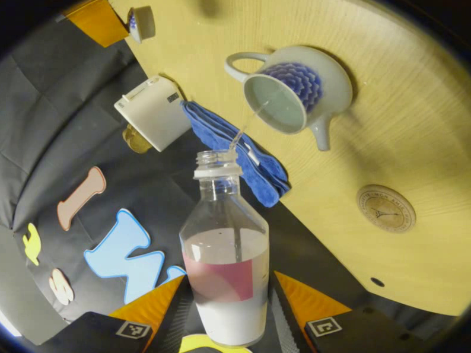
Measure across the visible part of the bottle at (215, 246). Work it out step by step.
Physical size ≈ 5.4 cm
Edge pixels: (181, 247), (269, 245)
Size in pixels = sqrt((269 - 181)^2 + (247 - 245)^2) = 88 px
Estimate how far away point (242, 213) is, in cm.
11.1
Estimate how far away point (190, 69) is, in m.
0.294
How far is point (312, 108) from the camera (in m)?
0.094
